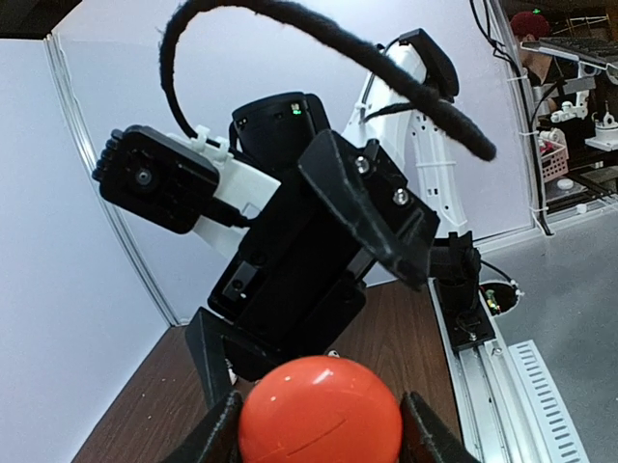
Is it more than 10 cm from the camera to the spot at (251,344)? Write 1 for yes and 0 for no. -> 1
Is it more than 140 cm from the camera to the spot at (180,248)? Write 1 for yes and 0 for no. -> 0
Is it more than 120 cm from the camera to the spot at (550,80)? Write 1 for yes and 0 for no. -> 0
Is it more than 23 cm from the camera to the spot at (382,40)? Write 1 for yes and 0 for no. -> 1
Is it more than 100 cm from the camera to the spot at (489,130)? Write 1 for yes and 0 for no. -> 0
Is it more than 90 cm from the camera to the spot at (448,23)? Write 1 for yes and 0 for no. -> 0
